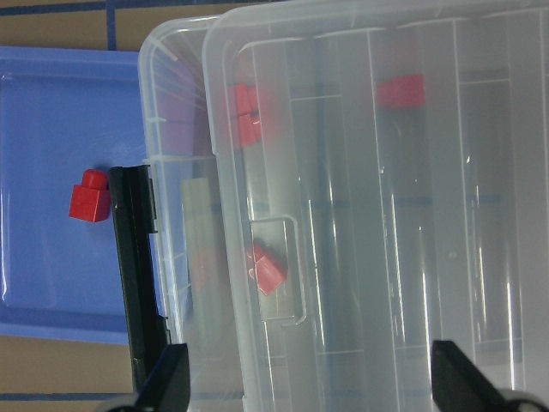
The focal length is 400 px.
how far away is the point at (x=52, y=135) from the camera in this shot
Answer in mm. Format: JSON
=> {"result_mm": 469}
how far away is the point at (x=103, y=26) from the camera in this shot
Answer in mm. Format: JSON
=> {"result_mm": 456}
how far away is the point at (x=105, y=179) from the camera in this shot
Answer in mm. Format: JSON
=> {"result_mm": 462}
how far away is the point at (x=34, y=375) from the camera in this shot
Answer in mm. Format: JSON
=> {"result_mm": 504}
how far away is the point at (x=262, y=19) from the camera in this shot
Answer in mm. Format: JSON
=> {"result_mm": 278}
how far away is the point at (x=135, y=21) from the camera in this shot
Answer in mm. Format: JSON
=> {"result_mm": 454}
